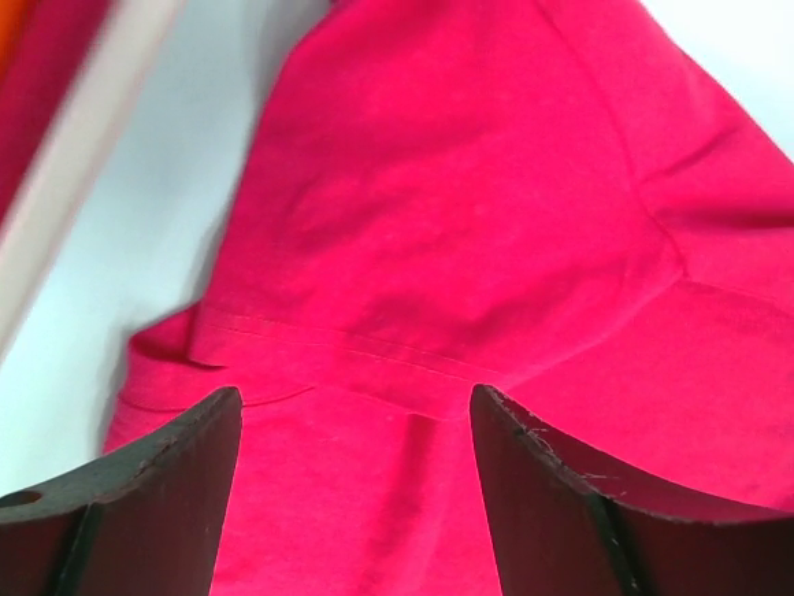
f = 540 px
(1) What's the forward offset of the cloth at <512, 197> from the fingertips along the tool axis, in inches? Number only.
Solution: 3.8
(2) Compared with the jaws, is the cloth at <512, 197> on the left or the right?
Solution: right
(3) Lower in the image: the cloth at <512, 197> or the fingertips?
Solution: the fingertips
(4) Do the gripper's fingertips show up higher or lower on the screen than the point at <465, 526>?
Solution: higher
